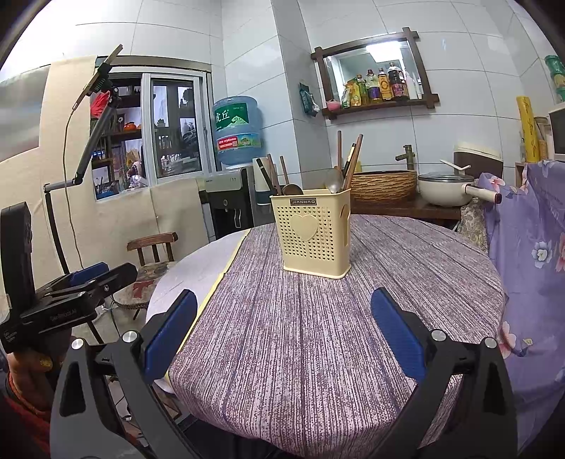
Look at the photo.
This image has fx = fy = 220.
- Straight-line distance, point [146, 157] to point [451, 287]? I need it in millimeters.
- ~1277 mm
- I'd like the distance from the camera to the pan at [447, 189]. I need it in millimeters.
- ~659 mm
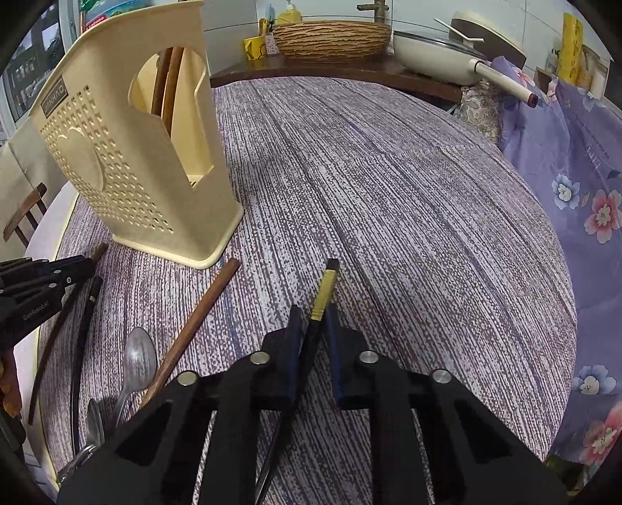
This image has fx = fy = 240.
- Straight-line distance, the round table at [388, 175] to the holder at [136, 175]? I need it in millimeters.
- ~191 mm
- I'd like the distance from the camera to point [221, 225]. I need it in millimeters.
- ~153 mm
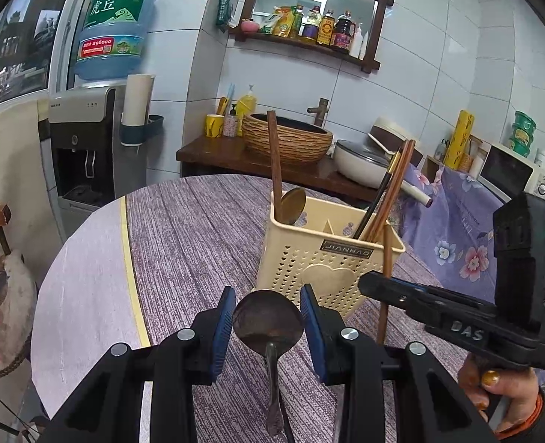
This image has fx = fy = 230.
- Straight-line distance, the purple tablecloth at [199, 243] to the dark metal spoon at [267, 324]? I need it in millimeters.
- ~292 mm
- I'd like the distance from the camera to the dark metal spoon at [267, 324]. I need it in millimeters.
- ~104 mm
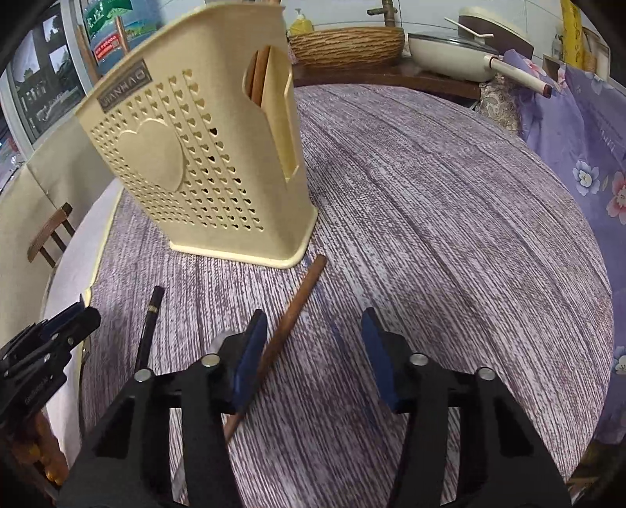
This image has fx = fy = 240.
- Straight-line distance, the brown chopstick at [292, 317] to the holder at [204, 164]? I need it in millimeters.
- ~96 mm
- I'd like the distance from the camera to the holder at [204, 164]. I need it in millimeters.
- ~102 mm
